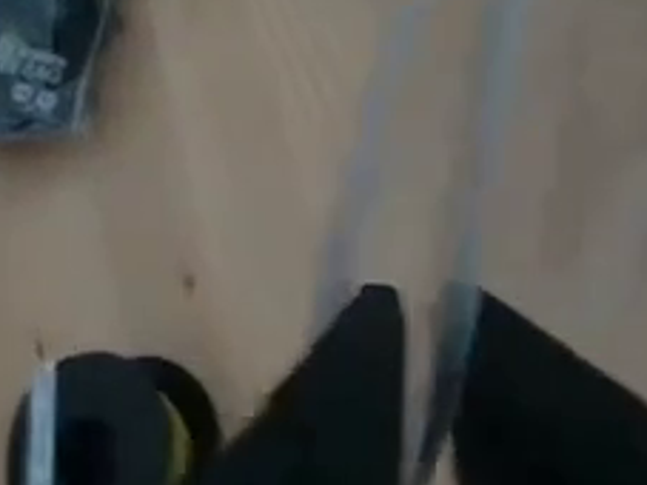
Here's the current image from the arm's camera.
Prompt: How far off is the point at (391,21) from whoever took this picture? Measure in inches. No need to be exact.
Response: 13 inches

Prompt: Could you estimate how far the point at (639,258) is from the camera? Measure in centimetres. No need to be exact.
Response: 28 centimetres

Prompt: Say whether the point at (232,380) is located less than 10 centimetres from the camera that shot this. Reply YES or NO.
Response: NO

